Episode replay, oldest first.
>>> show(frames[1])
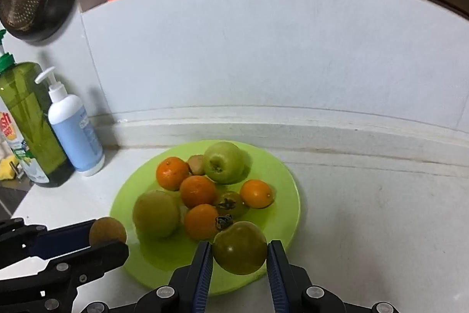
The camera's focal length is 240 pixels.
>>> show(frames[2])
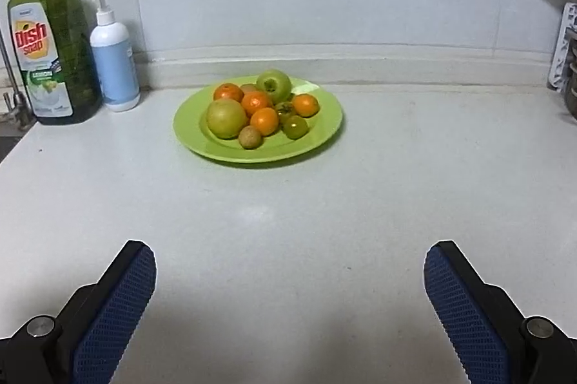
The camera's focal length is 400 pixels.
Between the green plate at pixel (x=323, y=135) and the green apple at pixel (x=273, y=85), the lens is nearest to the green plate.
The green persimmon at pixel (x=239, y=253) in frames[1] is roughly 2.8 cm across.
